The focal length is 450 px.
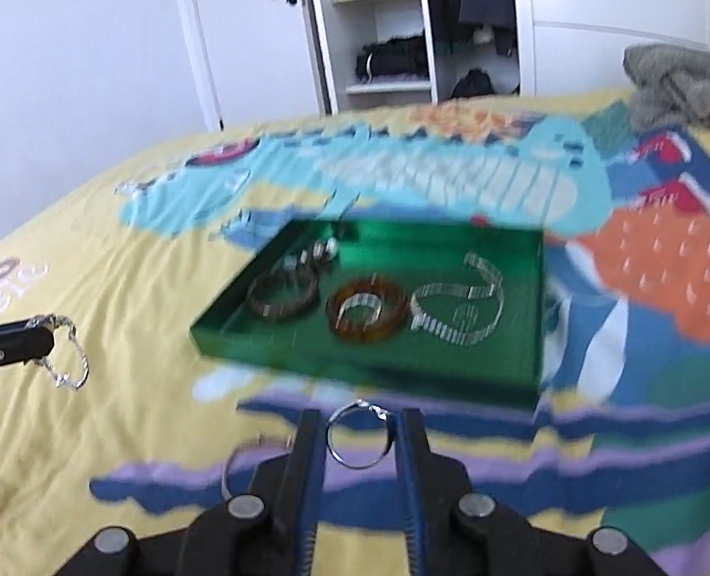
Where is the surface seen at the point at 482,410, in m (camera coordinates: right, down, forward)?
(0.093, 0.089, 0.305)

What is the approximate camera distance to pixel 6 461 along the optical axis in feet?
1.02

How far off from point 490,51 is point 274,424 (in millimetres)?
1729

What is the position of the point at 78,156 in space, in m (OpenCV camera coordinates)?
(-1.347, -0.651, 1.799)

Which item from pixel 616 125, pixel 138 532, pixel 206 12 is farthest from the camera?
pixel 206 12

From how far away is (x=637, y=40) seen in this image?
1067mm

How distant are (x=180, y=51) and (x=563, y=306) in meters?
2.67

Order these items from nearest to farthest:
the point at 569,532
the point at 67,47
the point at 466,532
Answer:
1. the point at 466,532
2. the point at 569,532
3. the point at 67,47

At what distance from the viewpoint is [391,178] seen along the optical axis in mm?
665

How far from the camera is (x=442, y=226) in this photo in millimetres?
482

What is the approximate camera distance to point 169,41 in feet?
7.04

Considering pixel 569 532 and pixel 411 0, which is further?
pixel 411 0

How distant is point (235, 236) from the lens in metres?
0.59

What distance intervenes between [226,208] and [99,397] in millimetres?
395

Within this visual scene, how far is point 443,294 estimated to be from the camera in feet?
1.39

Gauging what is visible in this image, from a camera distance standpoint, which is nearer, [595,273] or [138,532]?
[138,532]

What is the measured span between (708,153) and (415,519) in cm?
67.6

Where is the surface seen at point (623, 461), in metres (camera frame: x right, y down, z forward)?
(0.173, 0.111, 0.233)

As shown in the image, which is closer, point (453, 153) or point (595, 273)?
point (595, 273)

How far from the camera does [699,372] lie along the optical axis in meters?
0.26

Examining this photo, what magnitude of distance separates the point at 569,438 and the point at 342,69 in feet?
5.50

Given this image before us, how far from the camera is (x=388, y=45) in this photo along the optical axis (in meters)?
1.58

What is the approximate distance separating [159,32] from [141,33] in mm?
128
